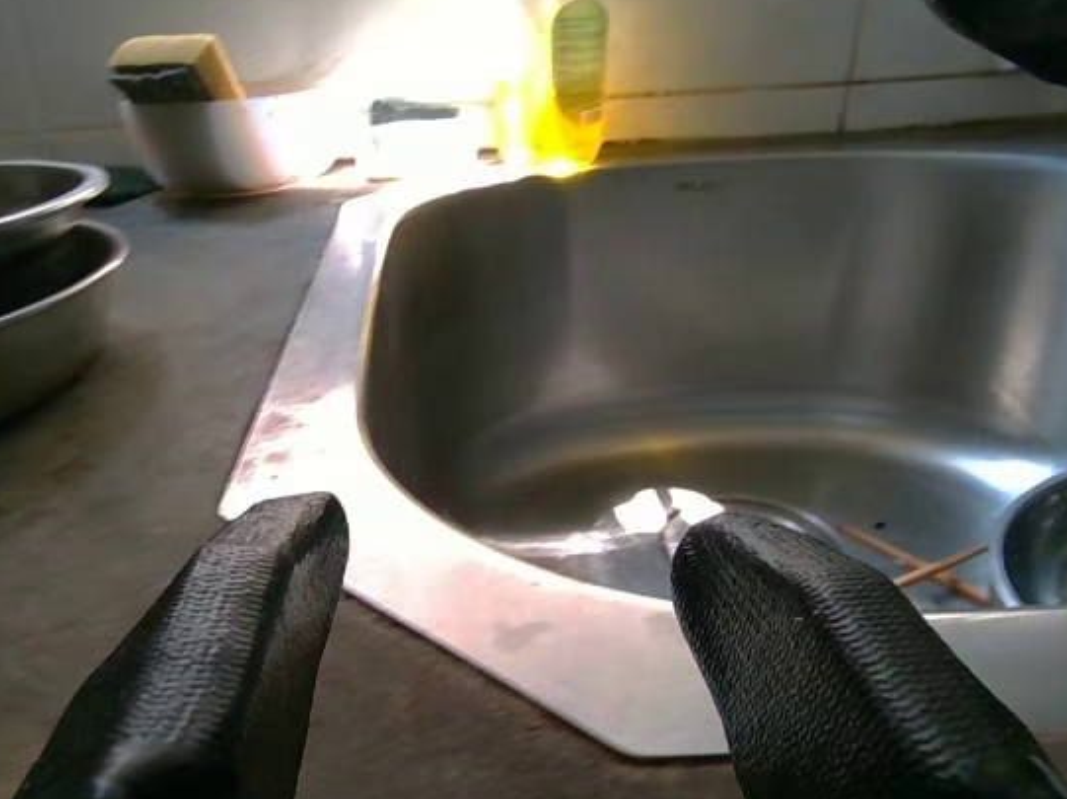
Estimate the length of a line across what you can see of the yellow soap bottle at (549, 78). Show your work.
Real size ≈ 5.7 cm
Edge pixels: (512, 77), (605, 80)
Size in the image = √((605 - 512)² + (80 - 77)²) = 93 px
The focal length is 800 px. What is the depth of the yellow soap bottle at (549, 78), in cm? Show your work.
Depth = focal length × real size / size in the image = 800 × 5.7 / 93 = 49.0 cm
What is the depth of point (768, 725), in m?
0.08
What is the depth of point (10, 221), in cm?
20.9
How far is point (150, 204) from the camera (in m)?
0.50
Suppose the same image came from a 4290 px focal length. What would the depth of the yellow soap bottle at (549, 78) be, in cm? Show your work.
Depth = focal length × real size / size in the image = 4290 × 5.7 / 93 = 262.9 cm
